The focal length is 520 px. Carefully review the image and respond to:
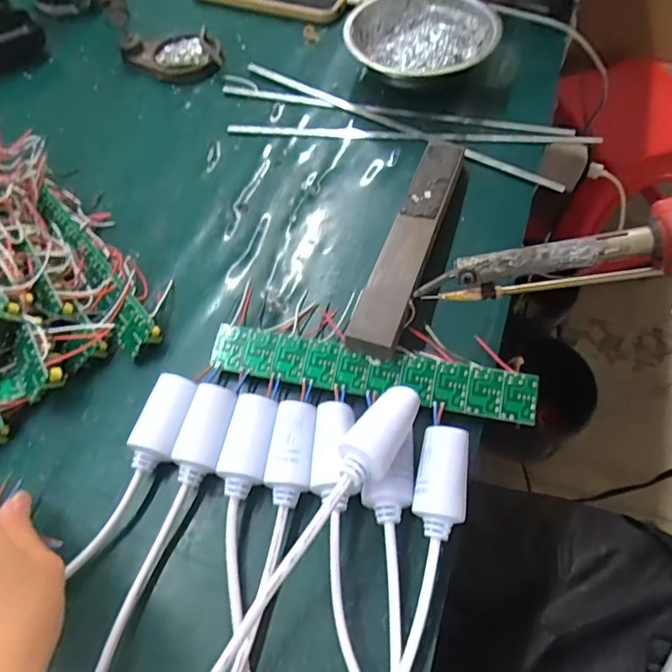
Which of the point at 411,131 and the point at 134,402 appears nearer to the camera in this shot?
the point at 134,402

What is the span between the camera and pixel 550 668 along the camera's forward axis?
35.0 cm

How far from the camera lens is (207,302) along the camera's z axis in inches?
14.00

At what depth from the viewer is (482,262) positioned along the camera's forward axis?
24.2 centimetres

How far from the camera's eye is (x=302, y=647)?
0.253 meters

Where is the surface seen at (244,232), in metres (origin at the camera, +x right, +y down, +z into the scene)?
(-0.066, -0.076, 0.381)

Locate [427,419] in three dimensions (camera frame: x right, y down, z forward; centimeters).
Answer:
(5.1, 4.7, 29.3)

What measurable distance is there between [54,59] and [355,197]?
1.214 feet

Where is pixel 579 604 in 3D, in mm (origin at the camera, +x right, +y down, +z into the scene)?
(171, 189, 370)

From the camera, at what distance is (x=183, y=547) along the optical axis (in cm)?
28.0

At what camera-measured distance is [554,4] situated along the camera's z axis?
48.1 centimetres

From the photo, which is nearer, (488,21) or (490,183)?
(490,183)

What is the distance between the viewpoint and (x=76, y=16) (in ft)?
1.857

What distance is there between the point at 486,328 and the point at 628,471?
3.109 feet

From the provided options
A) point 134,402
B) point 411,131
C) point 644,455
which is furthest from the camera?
point 644,455

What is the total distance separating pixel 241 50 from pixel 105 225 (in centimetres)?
23.6

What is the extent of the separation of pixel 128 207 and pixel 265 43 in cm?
23.2

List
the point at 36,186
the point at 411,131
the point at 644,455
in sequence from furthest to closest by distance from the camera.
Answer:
the point at 644,455, the point at 411,131, the point at 36,186

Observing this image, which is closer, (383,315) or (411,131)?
(383,315)

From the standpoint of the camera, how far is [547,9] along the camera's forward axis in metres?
0.474

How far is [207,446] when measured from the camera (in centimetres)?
28.2

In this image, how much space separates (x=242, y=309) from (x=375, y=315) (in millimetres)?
97

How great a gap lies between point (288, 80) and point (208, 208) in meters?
0.162
